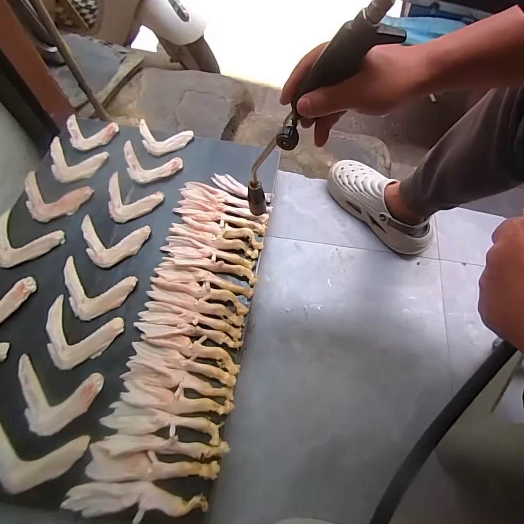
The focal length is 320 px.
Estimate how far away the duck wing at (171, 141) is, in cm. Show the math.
Opposite edges: (138, 124), (193, 137)
Real span ~ 12.7 cm
Apparent span = sqrt((193 - 138)**2 + (137 - 124)**2) = 57 px
Depth = focal length * real span / apparent span = 320 * 12.7 / 57 = 71.3 cm
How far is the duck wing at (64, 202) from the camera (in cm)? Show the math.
Opposite edges: (24, 191), (93, 191)
Real span ~ 13.4 cm
Apparent span = 93 - 24 = 69 px
Depth = focal length * real span / apparent span = 320 * 13.4 / 69 = 62.1 cm
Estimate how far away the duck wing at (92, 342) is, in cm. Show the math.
Opposite edges: (45, 329), (124, 329)
Real span ~ 12.8 cm
Apparent span = 124 - 45 = 79 px
Depth = focal length * real span / apparent span = 320 * 12.8 / 79 = 51.8 cm
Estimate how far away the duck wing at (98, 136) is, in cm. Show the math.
Opposite edges: (66, 122), (118, 132)
Real span ~ 11.6 cm
Apparent span = sqrt((118 - 66)**2 + (132 - 122)**2) = 53 px
Depth = focal length * real span / apparent span = 320 * 11.6 / 53 = 70.0 cm
